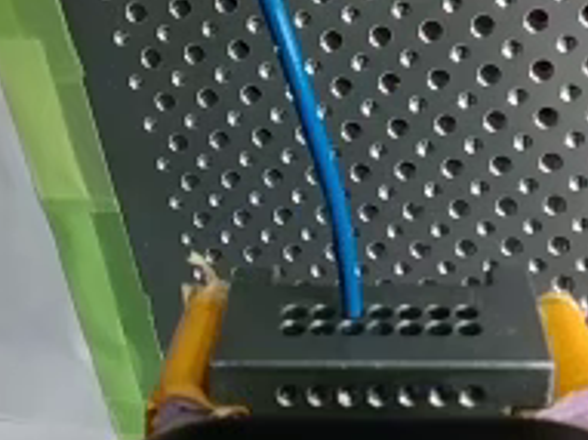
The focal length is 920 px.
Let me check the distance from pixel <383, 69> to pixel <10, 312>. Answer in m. Roughly 0.260 meters
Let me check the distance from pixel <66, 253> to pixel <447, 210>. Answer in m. Roughly 0.195 meters
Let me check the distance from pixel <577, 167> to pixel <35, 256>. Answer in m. Roughly 0.273 meters
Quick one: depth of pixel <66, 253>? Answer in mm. Roughly 470 millimeters
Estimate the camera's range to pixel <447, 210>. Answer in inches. Roughly 15.5 inches
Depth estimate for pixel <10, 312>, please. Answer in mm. Roughly 512 millimeters
